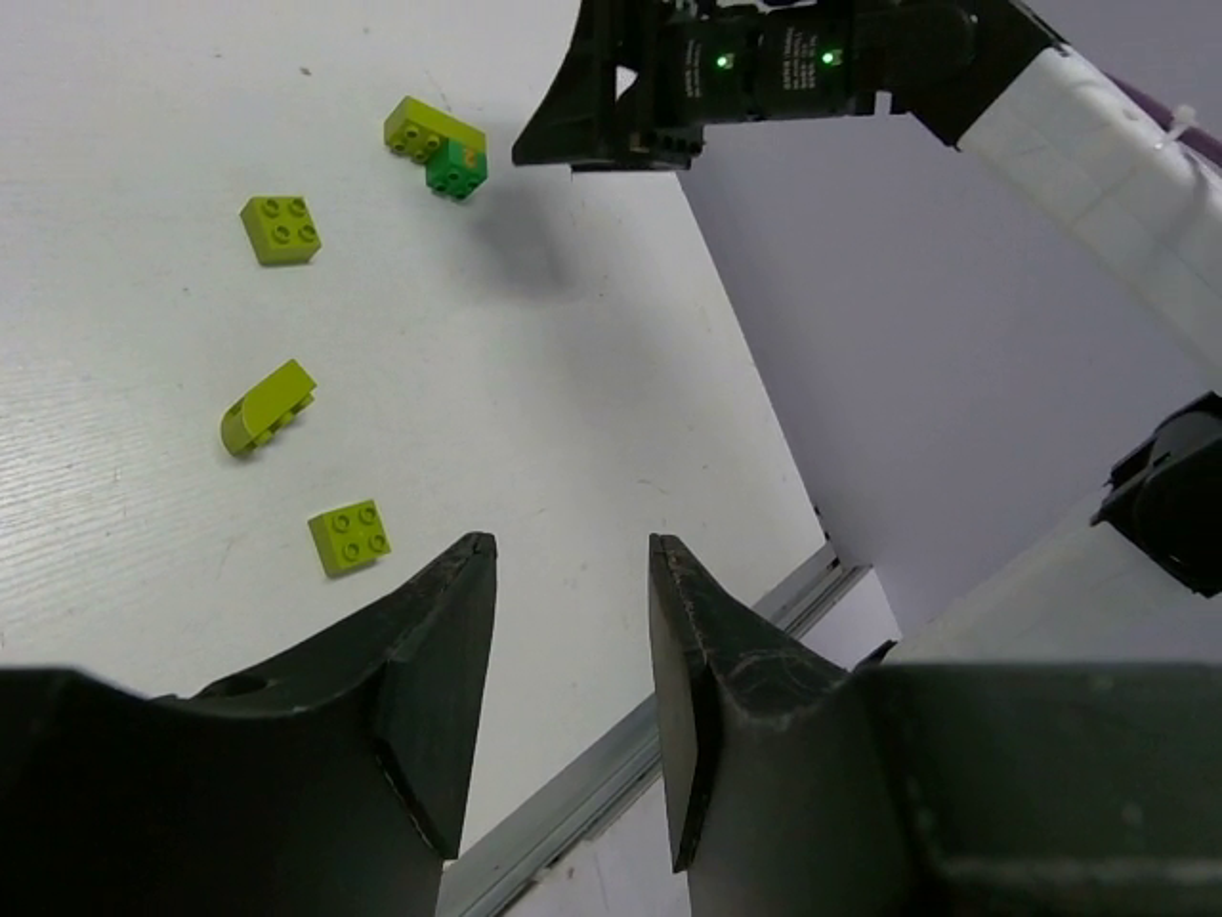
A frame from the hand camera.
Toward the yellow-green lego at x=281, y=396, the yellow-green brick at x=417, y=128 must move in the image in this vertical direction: down.
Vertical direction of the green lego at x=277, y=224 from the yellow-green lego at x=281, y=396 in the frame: up
